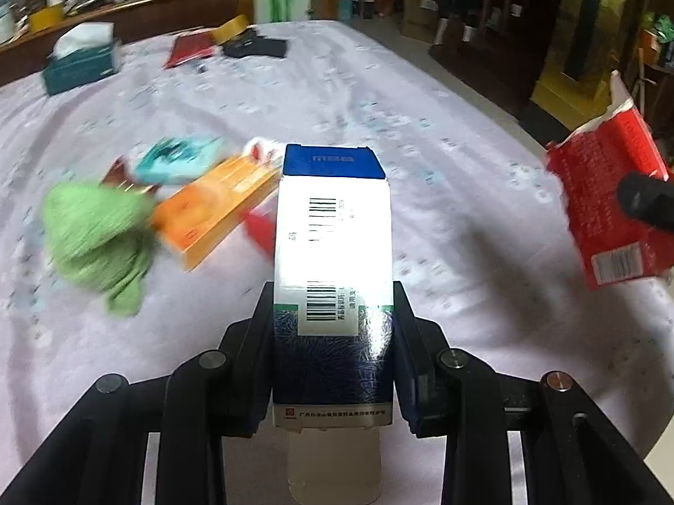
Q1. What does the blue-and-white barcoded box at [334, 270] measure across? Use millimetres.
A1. Roughly 34 millimetres

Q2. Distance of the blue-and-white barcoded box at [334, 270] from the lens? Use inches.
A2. Roughly 3.9 inches

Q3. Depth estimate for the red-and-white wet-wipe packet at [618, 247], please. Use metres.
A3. Roughly 0.120 metres

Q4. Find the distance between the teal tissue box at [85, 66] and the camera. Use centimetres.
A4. Roughly 45.6 centimetres

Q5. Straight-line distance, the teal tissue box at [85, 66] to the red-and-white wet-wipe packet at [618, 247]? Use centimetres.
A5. Roughly 68.8 centimetres

